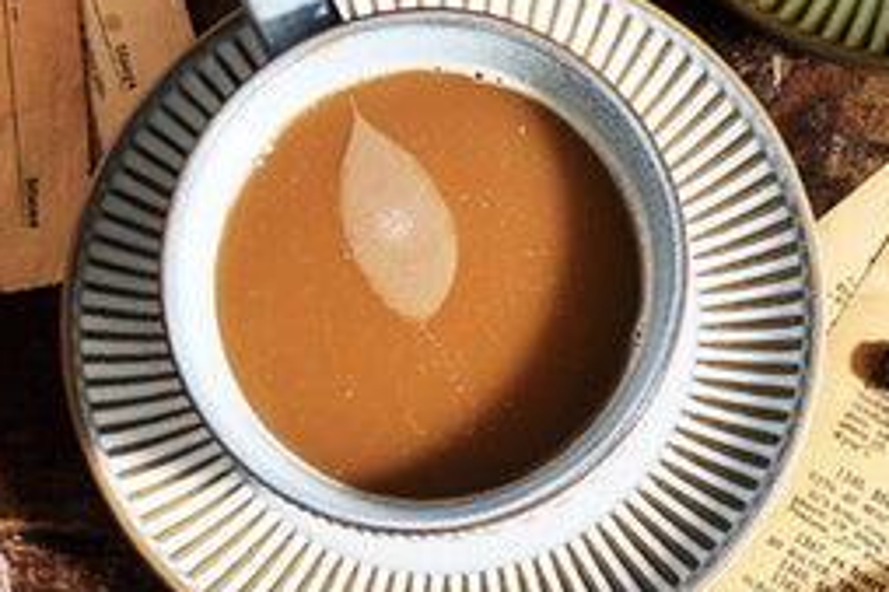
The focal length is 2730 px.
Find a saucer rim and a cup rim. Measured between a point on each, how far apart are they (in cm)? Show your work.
Saucer rim: at (439, 541), depth ≈ 52.1 cm
Cup rim: at (299, 471), depth ≈ 51.0 cm
Offset in the image plane ≈ 2.8 cm
Depth offset = 52.1 - 51.0 = 1.1 cm
Distance = √(offset in the image plane² + depth offset²) = √(2.8² + 1.1²) = 3.0 cm
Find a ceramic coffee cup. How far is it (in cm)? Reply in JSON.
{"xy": [449, 236], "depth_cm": 51.7}
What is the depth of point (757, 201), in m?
0.532
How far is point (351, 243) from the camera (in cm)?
51.8
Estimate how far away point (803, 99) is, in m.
0.576
